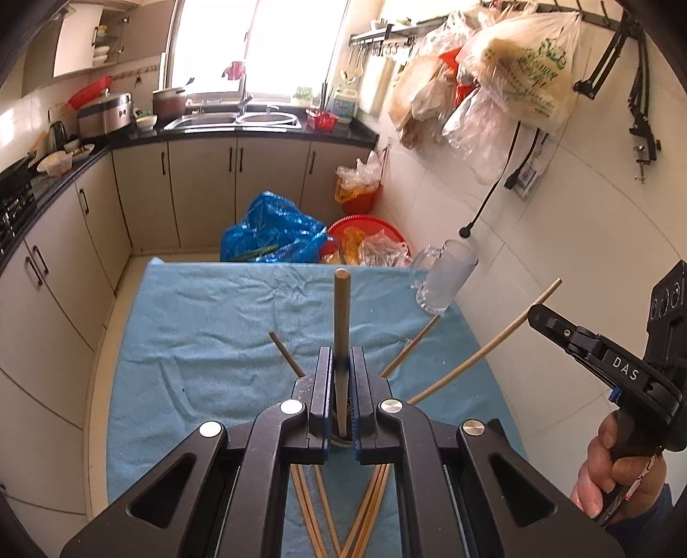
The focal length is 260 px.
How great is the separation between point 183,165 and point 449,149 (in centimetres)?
121.1

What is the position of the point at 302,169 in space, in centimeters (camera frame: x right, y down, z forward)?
(-20.6, -60.6, 127.0)

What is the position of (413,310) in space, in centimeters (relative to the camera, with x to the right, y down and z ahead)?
(15.3, 5.2, 55.1)

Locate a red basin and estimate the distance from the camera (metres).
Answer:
(364, 227), 0.982 metres

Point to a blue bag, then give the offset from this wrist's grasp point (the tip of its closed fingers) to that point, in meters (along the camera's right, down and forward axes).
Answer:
(274, 232), offset (-0.218, -0.210, 0.696)

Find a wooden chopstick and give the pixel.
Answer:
(342,326)

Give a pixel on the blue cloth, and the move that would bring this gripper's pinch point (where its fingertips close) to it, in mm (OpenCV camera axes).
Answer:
[215,326], offset (-215, 33, 279)

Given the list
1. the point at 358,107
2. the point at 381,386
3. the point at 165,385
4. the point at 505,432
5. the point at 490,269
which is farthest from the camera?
the point at 358,107

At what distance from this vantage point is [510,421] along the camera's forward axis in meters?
0.397

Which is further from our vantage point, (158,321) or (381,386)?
(158,321)

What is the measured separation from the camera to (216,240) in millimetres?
1441

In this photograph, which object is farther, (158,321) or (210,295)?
(210,295)

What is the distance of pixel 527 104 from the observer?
0.326 m

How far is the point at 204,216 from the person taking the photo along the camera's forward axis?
1.302 metres

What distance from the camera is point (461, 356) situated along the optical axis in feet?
1.614

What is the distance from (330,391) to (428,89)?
3.071ft

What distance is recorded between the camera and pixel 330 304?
0.511 meters

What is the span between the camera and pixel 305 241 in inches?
28.44

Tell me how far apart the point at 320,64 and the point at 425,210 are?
4.381 feet

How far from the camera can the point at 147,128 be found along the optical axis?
949mm

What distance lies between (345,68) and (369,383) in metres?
1.798
